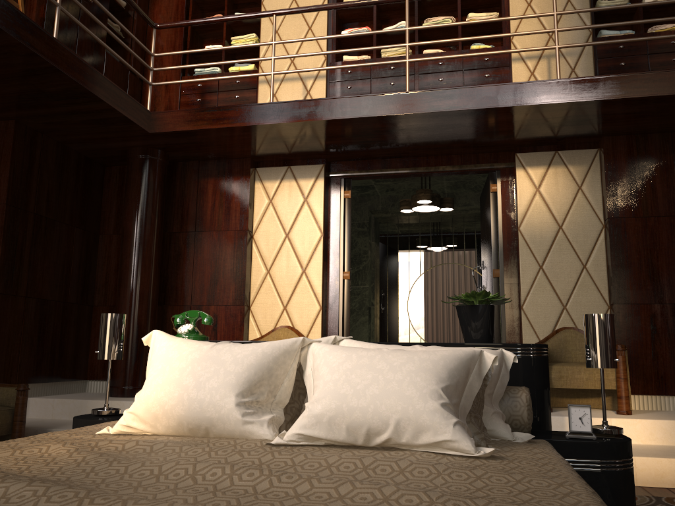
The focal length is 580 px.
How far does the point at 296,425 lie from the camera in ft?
4.79

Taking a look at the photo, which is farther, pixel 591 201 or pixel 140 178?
pixel 140 178

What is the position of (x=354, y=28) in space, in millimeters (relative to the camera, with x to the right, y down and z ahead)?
(153, -1960, 5104)

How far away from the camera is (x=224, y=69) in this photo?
17.3 ft

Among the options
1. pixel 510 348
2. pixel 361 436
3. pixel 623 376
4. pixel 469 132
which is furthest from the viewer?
pixel 469 132

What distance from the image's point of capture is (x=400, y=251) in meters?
6.46

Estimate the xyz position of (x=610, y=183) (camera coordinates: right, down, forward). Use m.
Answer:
(1.95, -0.50, 4.18)

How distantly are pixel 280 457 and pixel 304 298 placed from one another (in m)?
3.37

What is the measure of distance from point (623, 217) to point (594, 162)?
47 cm

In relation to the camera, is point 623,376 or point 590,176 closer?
point 623,376

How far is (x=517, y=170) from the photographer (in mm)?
4433

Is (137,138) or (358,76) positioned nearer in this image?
(137,138)

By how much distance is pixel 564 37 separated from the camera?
4.52m

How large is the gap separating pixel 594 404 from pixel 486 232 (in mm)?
1581

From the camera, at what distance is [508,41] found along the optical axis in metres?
4.73

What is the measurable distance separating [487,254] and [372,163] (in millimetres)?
1214

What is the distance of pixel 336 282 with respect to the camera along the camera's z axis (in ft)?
15.5

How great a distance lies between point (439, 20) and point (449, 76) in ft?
1.88

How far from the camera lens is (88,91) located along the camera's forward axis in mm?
3633

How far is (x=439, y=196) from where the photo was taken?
5363 millimetres

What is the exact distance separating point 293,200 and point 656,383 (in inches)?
116

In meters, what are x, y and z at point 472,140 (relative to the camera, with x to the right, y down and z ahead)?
(1.01, -0.84, 4.37)

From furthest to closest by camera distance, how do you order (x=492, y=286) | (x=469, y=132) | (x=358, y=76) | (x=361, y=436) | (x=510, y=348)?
(x=358, y=76) → (x=492, y=286) → (x=469, y=132) → (x=510, y=348) → (x=361, y=436)
